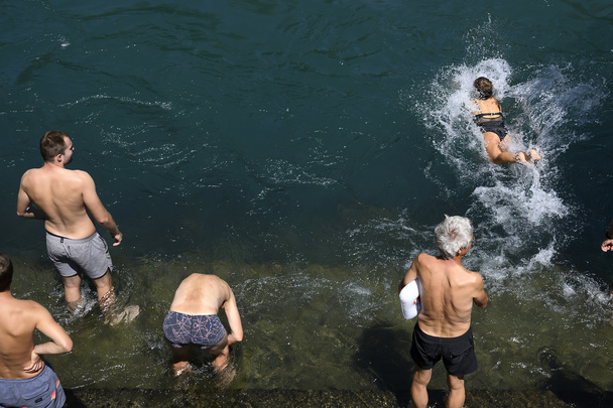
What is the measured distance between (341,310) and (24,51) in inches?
294

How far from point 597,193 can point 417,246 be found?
8.16 feet

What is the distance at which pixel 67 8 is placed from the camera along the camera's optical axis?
13.0 metres

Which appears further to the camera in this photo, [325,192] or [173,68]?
[173,68]

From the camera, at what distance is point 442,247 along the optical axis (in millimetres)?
5195

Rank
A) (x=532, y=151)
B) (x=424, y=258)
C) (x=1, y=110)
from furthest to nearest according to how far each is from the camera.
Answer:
(x=1, y=110) > (x=532, y=151) > (x=424, y=258)

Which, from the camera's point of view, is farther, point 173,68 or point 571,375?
point 173,68

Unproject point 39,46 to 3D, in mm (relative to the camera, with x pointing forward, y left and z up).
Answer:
(12190, 4200, 2514)

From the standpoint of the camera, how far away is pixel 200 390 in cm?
643

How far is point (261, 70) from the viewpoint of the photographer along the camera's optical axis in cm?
1165

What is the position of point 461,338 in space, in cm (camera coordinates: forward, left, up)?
(544, -115, -99)

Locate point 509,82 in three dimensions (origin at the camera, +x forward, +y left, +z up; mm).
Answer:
(10560, -2971, 1782)

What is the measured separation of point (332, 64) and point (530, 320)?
583 cm

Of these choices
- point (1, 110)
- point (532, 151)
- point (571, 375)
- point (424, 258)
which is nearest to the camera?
point (424, 258)

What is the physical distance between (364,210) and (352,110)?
2.17 metres

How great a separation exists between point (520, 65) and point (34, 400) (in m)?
8.26

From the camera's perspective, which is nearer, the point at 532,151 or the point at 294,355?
the point at 294,355

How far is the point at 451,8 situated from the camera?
12424mm

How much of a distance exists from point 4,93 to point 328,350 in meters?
7.02

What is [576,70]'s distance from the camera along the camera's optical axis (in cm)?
1077

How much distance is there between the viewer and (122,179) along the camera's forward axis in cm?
993

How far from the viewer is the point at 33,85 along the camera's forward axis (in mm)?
11499

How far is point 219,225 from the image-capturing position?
9.08 m
